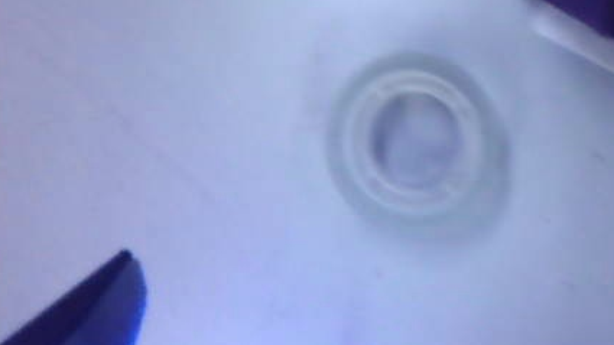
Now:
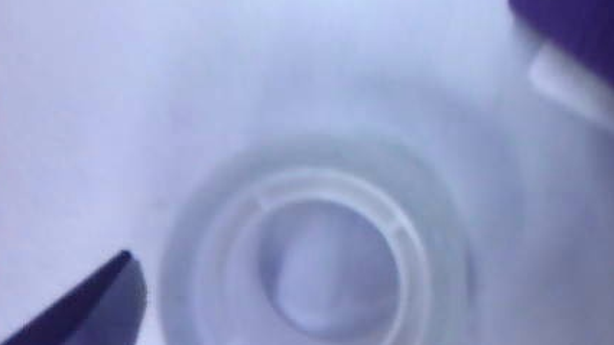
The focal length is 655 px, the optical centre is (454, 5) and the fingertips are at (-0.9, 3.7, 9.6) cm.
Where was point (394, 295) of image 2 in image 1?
[457, 147]
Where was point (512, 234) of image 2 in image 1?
[524, 114]
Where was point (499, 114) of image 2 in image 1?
[512, 46]
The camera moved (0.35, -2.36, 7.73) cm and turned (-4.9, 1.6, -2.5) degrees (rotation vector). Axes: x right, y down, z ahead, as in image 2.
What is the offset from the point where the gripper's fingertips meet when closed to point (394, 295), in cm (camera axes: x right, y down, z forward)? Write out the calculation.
Match in image 1: (457, 147)
Lens distortion: small
With the camera's turn undone = (457, 147) rotated by (4.9, -1.6, 2.5) degrees = (434, 89)
Disparity in y = 89 - 295 = -206 px
Pixels from centre = 89 - 5 = 84 px
Depth = (focal length * move down - pixels from centre * move ahead) / disparity = (655 * (-2.36) - 84 * 7.73) / (-206) = (-1545.8 - 649.32) / (-206) = -2195.12 / (-206) = 10.7 cm
Right of the camera = (x - centre x) * depth / focal length = (394 - 454) * 10.7 / 655 = -1.0 cm
Down from the camera = (y - centre y) * depth / focal length = (295 - 5) * 10.7 / 655 = 4.7 cm
From the fingertips = (right, down, depth) - fingertips = (-1.0, 4.7, 10.7) - (-0.9, 3.7, 9.6) = (-0.1, 1.0, 1.1) cm
Between the fingers? maybe
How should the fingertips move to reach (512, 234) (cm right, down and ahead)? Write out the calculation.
Match in image 1: (524, 114)
Lens distortion: small
With the camera's turn undone = (524, 114) rotated by (4.9, -1.6, 2.5) degrees = (501, 59)
Disparity in y = 59 - 234 = -175 px
Pixels from centre = 59 - 5 = 54 px
Depth = (focal length * move down - pixels from centre * move ahead) / disparity = (655 * (-2.36) - 54 * 7.73) / (-175) = (-1545.8 - 417.42) / (-175) = -1963.22 / (-175) = 11.2 cm
Right of the camera = (x - centre x) * depth / focal length = (512 - 454) * 11.2 / 655 = 1.0 cm
Down from the camera = (y - centre y) * depth / focal length = (234 - 5) * 11.2 / 655 = 3.9 cm
From the fingertips = (right, down, depth) - fingertips = (1.0, 3.9, 11.2) - (-0.9, 3.7, 9.6) = (1.9, 0.2, 1.6) cm
Between the fingers? maybe
